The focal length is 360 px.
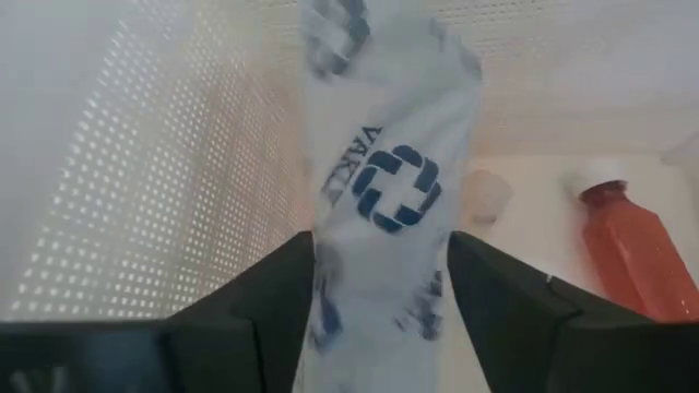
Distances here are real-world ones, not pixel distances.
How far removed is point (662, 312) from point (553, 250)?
0.213ft

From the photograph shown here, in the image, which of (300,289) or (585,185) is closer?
(300,289)

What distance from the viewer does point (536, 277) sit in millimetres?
78

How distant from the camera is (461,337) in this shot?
0.223 metres

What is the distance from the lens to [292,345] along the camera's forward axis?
0.287ft

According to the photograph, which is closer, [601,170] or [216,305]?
[216,305]

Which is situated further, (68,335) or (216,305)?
(216,305)

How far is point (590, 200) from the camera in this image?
0.787ft

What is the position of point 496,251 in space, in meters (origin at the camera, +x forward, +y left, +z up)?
(0.092, -0.039, -0.014)

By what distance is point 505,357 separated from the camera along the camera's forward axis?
76 millimetres

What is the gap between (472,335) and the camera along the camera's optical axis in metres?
0.091

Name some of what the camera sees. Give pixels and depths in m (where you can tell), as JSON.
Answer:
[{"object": "grey ring-patterned packet", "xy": [381, 174]}, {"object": "small red bottle", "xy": [627, 246], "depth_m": 0.223}]

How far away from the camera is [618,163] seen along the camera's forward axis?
24.6 cm

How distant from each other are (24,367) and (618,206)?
0.286 meters

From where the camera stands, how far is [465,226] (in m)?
0.250

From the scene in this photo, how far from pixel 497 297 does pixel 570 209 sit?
0.203 m

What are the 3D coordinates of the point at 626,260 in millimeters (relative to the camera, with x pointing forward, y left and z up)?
(221, -175, -40)

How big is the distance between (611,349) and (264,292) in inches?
2.25
